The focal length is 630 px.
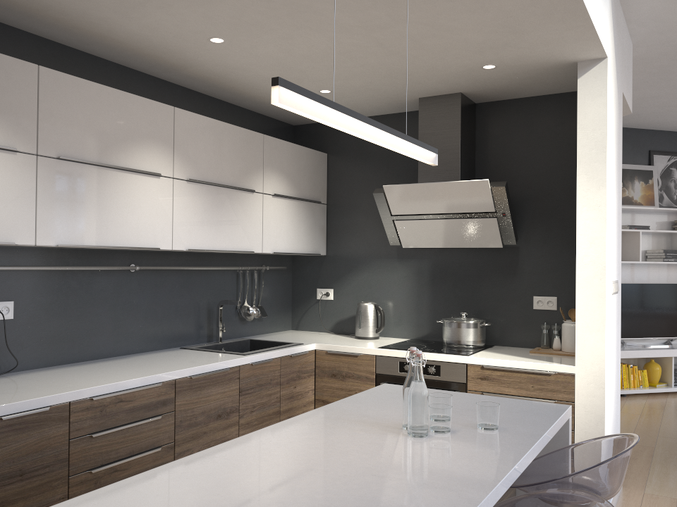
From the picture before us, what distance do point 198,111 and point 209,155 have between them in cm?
54

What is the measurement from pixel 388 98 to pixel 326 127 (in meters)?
0.83

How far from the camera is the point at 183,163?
351 cm

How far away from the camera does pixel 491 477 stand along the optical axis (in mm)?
1590

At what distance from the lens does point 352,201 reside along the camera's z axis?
476 centimetres

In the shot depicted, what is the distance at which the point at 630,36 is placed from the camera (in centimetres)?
439

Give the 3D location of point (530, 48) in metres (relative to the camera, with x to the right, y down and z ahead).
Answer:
(0.98, -1.05, 3.21)

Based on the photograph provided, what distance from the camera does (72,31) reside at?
9.92ft

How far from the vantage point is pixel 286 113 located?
465cm

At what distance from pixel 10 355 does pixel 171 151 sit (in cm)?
132

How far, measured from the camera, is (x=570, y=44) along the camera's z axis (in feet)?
10.3

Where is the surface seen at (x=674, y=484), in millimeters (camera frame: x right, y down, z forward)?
(2144, 1478, 4000)

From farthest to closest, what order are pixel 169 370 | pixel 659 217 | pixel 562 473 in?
pixel 659 217
pixel 169 370
pixel 562 473

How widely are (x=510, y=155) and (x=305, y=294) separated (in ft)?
6.17

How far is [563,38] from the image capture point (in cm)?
306

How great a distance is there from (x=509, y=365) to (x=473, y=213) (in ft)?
3.34

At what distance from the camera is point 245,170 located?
13.1 feet

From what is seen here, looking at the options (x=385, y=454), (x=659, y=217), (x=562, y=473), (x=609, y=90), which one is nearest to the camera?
(x=385, y=454)

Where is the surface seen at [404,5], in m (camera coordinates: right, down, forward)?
(0.28, -1.06, 2.69)

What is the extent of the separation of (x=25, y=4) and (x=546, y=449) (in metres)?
2.86

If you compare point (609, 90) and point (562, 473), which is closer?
point (562, 473)

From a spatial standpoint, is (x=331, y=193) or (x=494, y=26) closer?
(x=494, y=26)

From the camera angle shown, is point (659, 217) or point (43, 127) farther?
point (659, 217)
